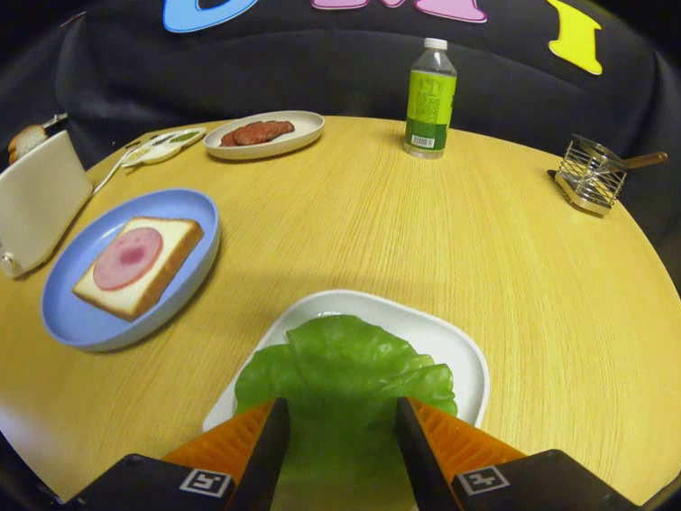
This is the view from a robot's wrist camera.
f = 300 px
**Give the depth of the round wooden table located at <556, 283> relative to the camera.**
About 22.1 centimetres.

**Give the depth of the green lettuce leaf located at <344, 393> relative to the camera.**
About 13.9 centimetres.

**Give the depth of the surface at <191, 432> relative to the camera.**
About 13.9 centimetres.

